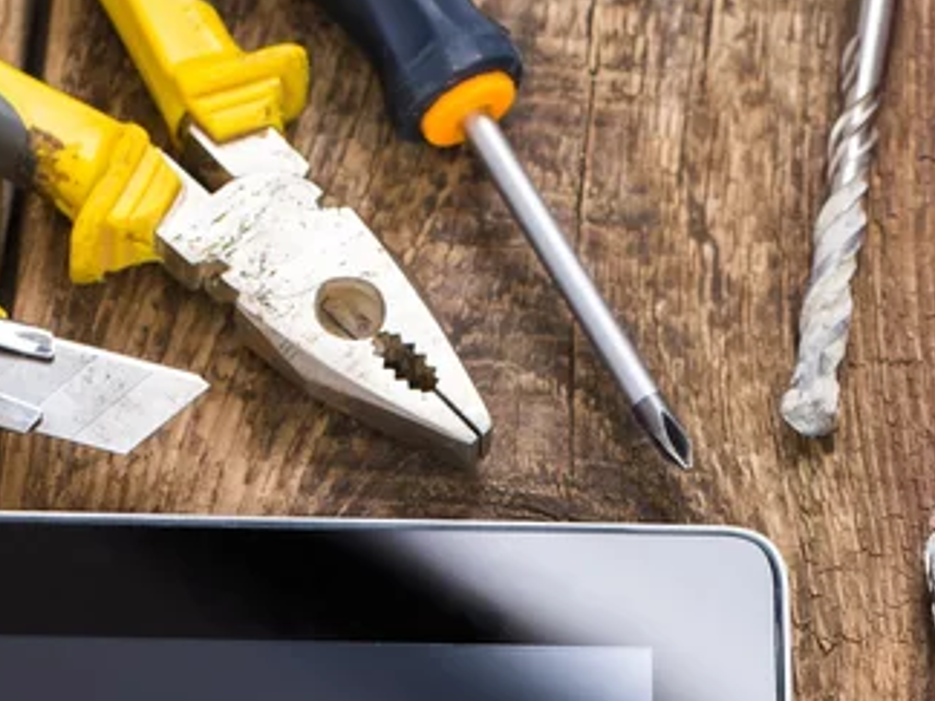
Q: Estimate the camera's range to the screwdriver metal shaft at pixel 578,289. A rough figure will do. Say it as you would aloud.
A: four hundred ninety-nine millimetres
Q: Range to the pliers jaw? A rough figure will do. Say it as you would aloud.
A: four hundred ninety-seven millimetres
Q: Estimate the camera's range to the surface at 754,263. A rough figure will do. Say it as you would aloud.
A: five hundred twenty millimetres
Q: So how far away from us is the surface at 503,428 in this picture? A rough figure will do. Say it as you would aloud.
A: five hundred fourteen millimetres
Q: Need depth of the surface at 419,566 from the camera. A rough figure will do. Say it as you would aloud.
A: four hundred seventy-eight millimetres
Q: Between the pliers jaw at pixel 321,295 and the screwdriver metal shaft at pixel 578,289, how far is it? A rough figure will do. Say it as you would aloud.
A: forty-five millimetres
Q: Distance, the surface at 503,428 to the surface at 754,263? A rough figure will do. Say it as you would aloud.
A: fifty-six millimetres
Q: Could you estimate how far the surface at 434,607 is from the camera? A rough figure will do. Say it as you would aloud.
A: four hundred seventy-six millimetres
